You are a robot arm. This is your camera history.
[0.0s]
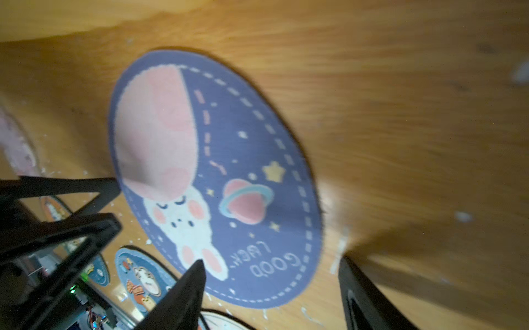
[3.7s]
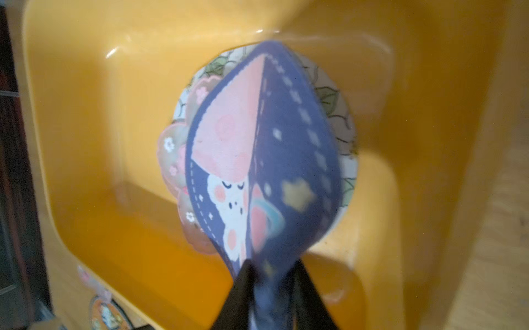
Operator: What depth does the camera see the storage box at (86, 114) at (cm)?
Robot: 22.1
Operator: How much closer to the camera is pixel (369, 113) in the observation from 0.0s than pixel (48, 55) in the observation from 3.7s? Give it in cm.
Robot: 12.0
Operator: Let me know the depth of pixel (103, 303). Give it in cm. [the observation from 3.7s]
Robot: 35.1
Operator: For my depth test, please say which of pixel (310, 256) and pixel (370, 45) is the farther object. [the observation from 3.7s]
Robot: pixel (310, 256)
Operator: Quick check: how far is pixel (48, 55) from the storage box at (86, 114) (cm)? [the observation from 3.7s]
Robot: 5.8
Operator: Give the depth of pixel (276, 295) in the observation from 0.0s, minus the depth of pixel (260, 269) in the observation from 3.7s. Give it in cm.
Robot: 4.1
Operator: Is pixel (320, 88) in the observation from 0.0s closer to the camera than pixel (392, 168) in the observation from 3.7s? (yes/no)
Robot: Yes
